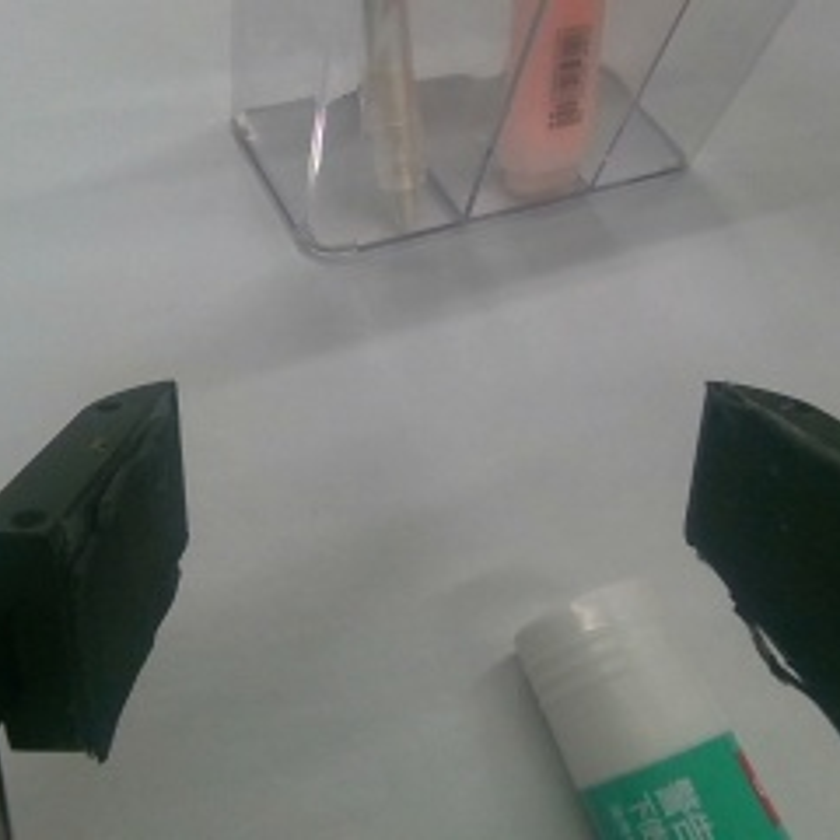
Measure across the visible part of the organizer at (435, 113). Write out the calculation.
Physical size: about 13.4 cm
Opposite edges: (232, 127), (712, 127)
Apparent size = 712 - 232 = 480 px
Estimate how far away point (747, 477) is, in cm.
8.7
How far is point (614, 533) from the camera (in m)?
0.16
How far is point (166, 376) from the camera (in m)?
0.16
